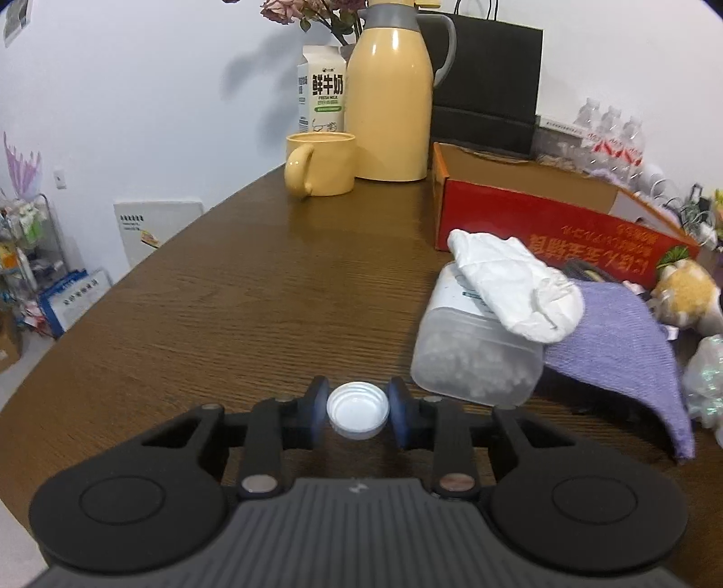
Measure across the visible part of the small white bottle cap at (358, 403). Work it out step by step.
True span ≈ 2.4 cm
Edge pixels: (358, 381), (358, 440)
Span in the image = 440 - 381 = 59 px
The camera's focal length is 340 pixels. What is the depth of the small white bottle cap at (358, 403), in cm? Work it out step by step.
Depth = focal length * true span / span in the image = 340 * 2.4 / 59 = 13.8 cm
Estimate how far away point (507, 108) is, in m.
0.500
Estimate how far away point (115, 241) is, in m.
1.011
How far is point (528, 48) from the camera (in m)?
0.417
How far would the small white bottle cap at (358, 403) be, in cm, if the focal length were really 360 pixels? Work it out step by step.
Depth = focal length * true span / span in the image = 360 * 2.4 / 59 = 14.6 cm
